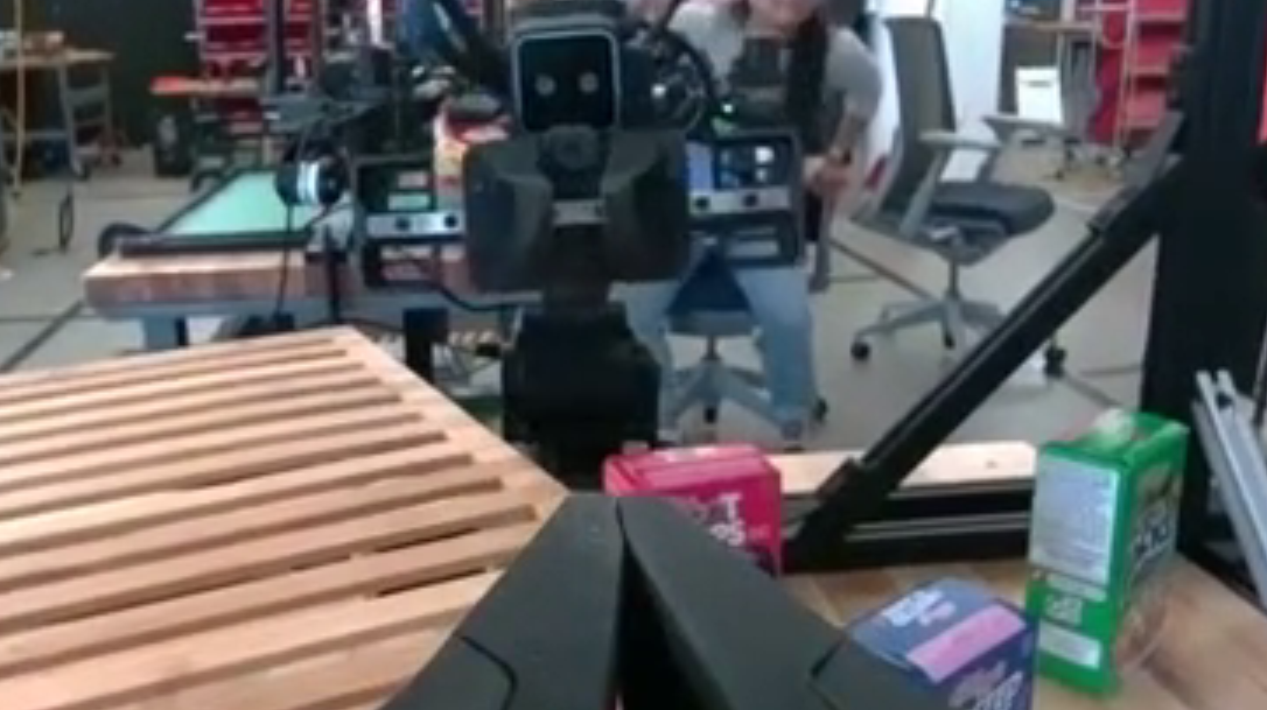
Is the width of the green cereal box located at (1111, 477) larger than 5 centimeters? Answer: yes
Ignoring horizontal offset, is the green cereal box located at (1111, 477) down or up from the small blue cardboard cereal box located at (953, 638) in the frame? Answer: up
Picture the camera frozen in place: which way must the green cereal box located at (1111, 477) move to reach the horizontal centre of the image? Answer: left
